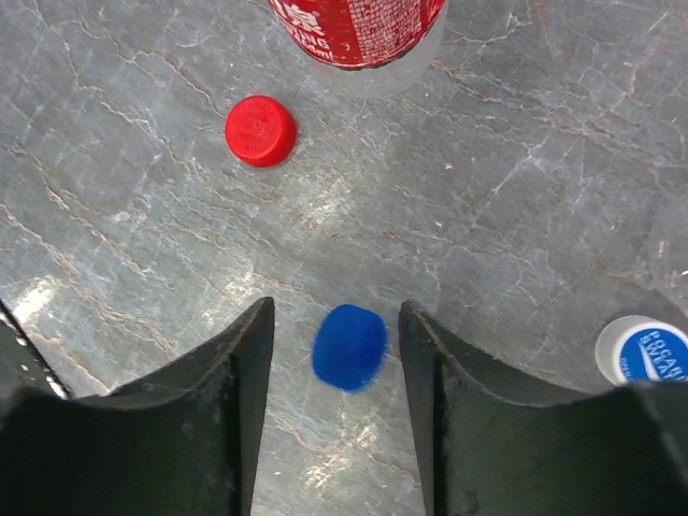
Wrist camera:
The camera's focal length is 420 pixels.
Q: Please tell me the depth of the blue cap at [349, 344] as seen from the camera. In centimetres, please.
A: 18.3
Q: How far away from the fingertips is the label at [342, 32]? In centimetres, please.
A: 8.9
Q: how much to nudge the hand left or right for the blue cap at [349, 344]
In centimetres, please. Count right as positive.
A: 0.6
